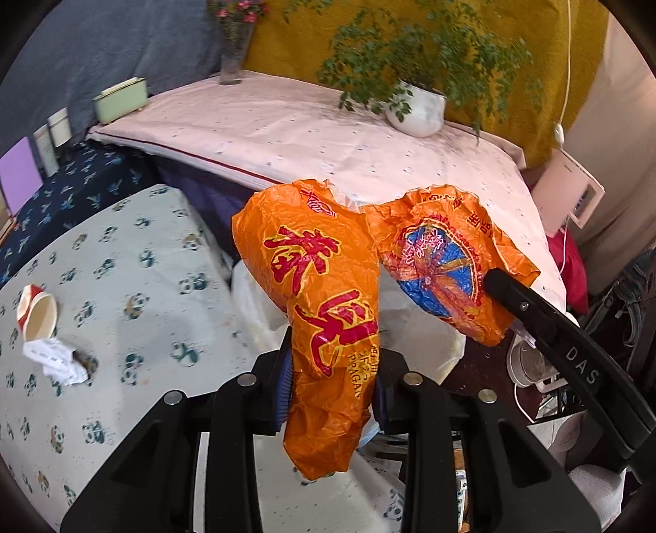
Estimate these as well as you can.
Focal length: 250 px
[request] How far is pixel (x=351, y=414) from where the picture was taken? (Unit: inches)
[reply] 3.1
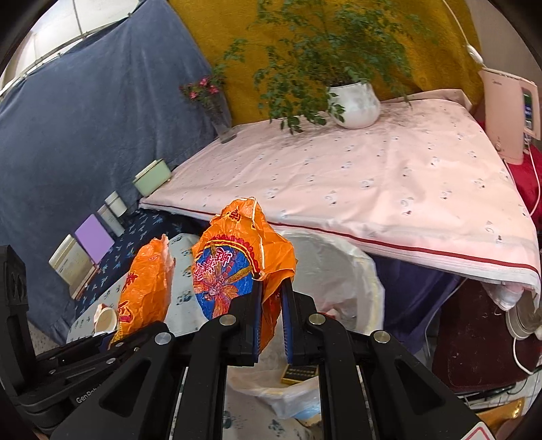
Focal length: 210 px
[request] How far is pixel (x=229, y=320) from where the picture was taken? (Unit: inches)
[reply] 3.0
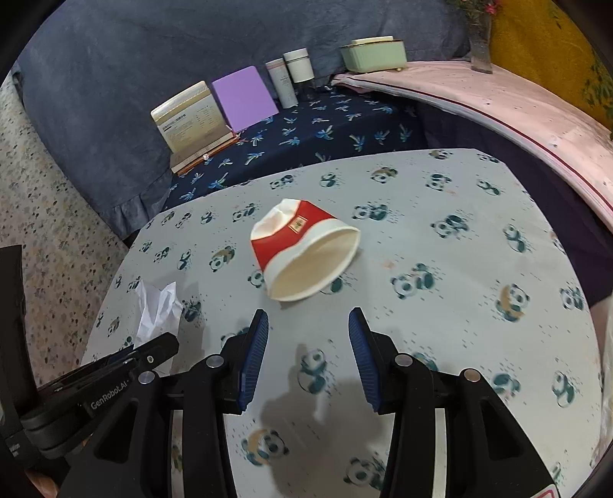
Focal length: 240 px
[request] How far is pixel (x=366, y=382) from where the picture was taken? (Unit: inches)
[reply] 3.2
